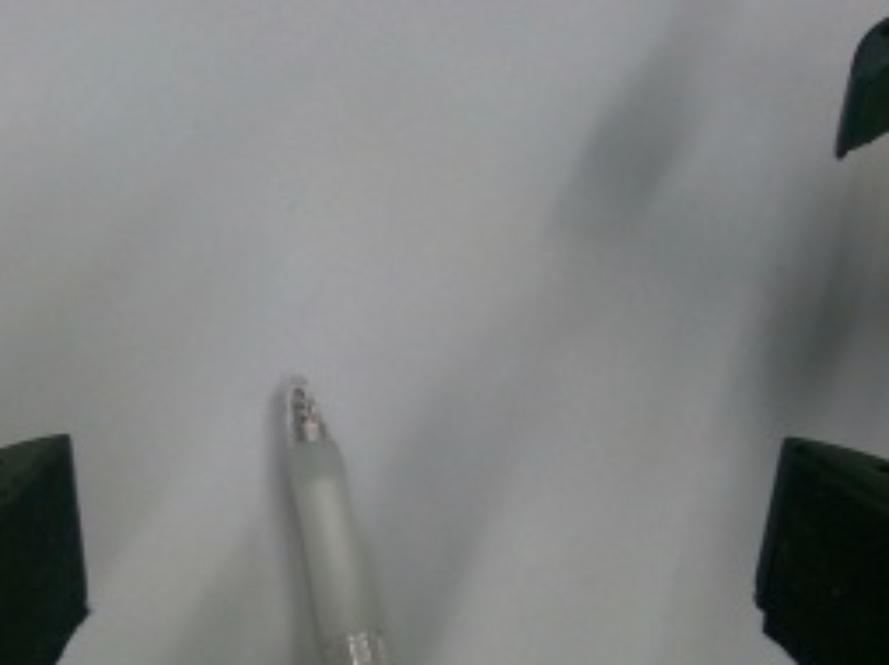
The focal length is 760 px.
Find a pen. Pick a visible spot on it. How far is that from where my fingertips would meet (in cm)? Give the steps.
Where the fingertips would meet: pixel (418, 470), depth ≈ 11.4 cm
Pen: pixel (341, 593), depth ≈ 14.7 cm
Ahead = object depth - fingertip depth = 14.7 - 11.4 = 3.3 cm
Right of the fingertips ≈ -1.2 cm
Down from the fingertips ≈ 2.6 cm
Total distance = √(ahead² + right² + down²) = √(3.3² + (-1.2)² + 2.6²) = 4.4 cm
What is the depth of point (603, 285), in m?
0.20
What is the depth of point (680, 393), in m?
0.19
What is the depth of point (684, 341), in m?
0.20
